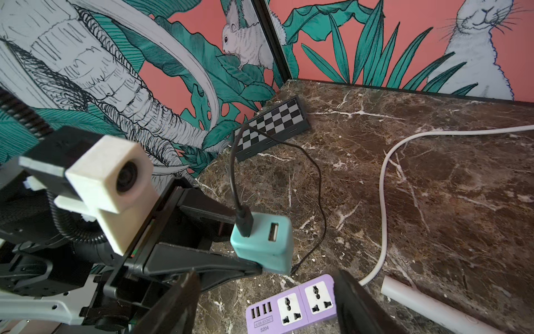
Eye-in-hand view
> Is the purple strip at 288,308 to the right or left of the gripper in the image?
Right
> Which direction, right or left, gets the purple strip at 288,308 over to the toothbrush at 428,309?
Right
> Does pushing the gripper 19 centimetres ahead make its fingertips overshoot the toothbrush at 428,309?
Yes
